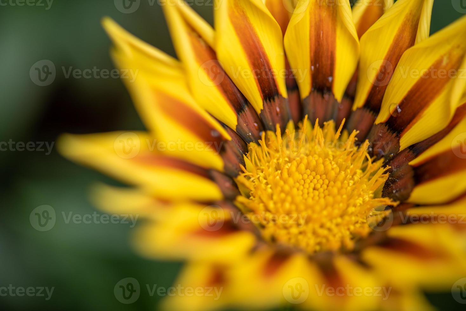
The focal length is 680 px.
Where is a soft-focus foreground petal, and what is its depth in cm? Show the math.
Position in the image: (145, 165)
Endpoints: (60, 137), (235, 194)
Span in the image = √((235 - 60)² + (194 - 137)²) = 184 px
True span ≈ 2.6 cm
Distance = focal length · true span / span in the image = 680 · 2.6 / 184 = 9.6 cm
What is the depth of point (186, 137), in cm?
10.3
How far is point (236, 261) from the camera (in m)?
0.093
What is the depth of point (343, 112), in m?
0.125
